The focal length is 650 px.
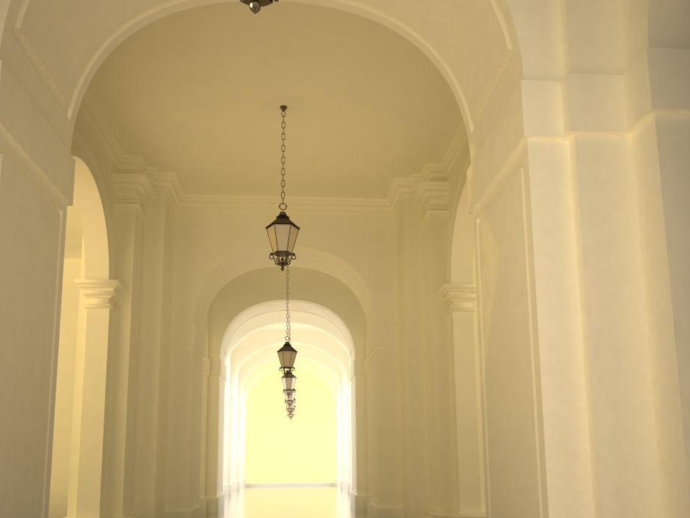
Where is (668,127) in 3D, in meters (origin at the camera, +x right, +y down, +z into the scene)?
(2.10, -0.84, 4.37)

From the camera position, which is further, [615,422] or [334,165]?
[334,165]

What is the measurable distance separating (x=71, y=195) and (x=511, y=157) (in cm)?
371

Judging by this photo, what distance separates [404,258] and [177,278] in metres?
4.48

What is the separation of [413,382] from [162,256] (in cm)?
513

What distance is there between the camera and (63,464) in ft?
51.9

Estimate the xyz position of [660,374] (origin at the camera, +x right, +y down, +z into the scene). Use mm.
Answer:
(2016, 729, 4063)

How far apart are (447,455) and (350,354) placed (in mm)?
8180

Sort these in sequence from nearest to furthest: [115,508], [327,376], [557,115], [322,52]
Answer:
[557,115] → [322,52] → [115,508] → [327,376]

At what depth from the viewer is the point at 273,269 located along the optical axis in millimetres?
17750

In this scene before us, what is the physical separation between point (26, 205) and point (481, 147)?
144 inches

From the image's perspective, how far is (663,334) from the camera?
407cm

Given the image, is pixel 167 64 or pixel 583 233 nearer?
pixel 583 233

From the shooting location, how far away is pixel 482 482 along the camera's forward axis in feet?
34.3

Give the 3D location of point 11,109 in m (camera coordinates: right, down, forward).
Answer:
(-2.29, -1.01, 4.65)

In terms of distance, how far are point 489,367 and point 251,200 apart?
8823 millimetres

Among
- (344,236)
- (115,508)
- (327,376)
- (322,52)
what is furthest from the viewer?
(327,376)

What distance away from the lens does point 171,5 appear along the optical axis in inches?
249

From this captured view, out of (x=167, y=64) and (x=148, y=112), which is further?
(x=148, y=112)

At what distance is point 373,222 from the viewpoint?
13585mm

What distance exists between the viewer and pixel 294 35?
28.2 ft

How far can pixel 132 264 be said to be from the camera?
11115 millimetres

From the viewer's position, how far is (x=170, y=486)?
11.7 meters
